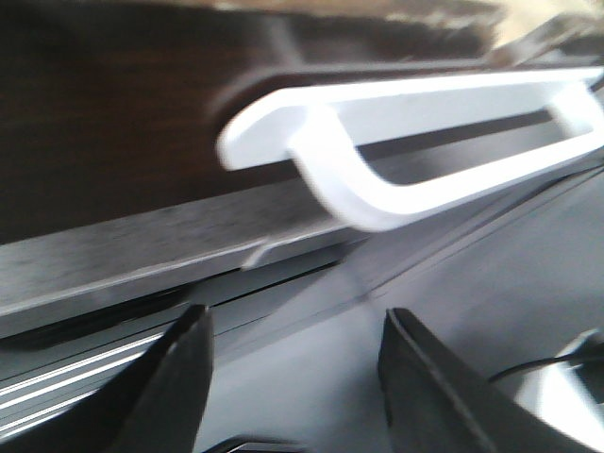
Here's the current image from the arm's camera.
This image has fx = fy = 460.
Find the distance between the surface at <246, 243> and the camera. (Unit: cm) 27.3 cm.
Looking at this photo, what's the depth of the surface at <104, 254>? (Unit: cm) 20.2 cm.
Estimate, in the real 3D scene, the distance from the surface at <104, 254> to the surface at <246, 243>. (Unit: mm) 88 mm.
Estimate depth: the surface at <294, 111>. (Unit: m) 0.104 m.
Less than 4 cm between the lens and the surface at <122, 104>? No.
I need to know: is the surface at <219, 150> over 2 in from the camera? Yes.
